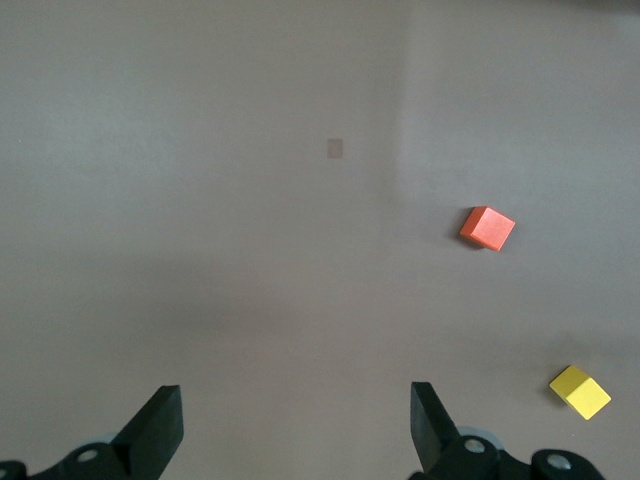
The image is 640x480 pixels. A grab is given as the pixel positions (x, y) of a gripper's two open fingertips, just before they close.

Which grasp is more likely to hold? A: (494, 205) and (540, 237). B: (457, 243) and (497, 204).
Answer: B

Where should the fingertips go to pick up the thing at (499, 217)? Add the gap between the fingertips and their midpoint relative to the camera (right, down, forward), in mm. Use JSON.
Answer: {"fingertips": [[460, 211], [507, 241]], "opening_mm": 87, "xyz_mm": [245, -27, 589]}

